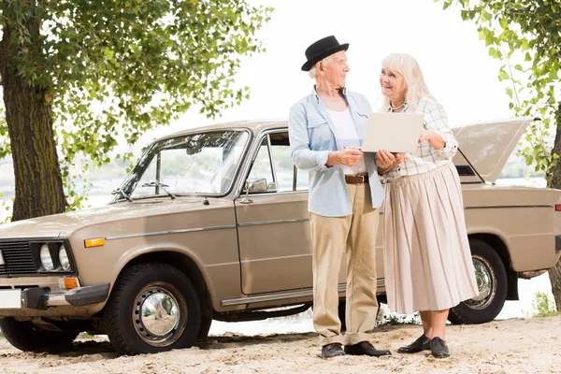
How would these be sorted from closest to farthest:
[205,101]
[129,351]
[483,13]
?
[129,351]
[483,13]
[205,101]

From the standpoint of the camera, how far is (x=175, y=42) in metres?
23.3

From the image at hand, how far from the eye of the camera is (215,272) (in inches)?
454

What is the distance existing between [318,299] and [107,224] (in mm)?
1998

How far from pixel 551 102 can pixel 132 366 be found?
1264 centimetres

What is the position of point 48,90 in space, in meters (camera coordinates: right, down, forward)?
(-3.22, -1.34, 19.95)

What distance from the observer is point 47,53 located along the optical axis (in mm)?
19239

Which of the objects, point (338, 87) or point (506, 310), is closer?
point (338, 87)

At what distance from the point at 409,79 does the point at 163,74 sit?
48.1 ft

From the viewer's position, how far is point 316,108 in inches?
390

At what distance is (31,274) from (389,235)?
2.88 m

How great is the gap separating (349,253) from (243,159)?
2106 millimetres

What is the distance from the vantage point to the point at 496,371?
29.3 ft

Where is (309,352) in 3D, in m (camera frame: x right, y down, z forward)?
(0.22, 1.23, 10.65)

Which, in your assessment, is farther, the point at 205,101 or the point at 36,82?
the point at 205,101

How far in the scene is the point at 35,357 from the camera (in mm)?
12108

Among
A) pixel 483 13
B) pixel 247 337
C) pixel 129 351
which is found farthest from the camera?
pixel 483 13

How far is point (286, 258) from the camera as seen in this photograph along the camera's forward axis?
12.0m

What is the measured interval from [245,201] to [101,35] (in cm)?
1013

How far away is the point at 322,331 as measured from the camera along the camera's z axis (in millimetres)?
9877

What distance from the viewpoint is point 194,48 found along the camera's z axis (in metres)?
24.5

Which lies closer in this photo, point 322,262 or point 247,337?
point 322,262

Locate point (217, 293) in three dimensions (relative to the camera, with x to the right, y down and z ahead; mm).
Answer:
(-507, 853, 11568)
